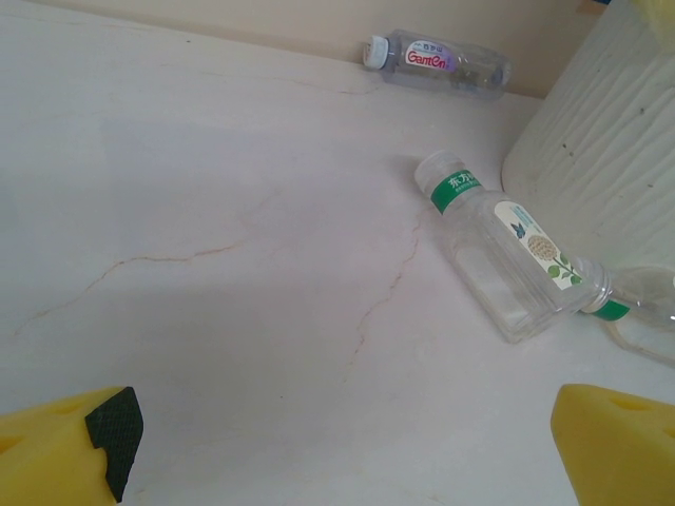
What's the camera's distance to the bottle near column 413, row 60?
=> 45.5 centimeters
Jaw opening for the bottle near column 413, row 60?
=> 5.3 centimeters
